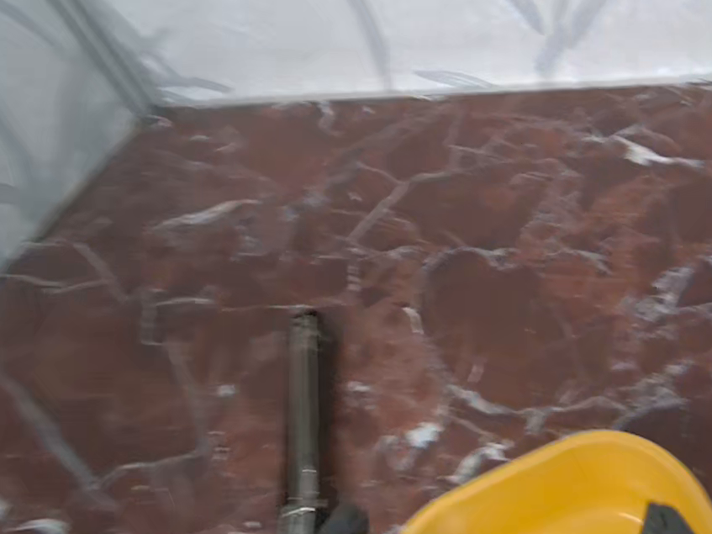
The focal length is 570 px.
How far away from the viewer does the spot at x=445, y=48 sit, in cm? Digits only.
64.0

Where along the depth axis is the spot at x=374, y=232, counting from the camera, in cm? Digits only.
53.8

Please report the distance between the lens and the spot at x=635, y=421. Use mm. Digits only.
336

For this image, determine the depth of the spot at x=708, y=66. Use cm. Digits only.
50.9

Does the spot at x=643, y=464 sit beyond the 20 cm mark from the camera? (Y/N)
Y

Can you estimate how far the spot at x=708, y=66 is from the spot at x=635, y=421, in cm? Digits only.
38.4

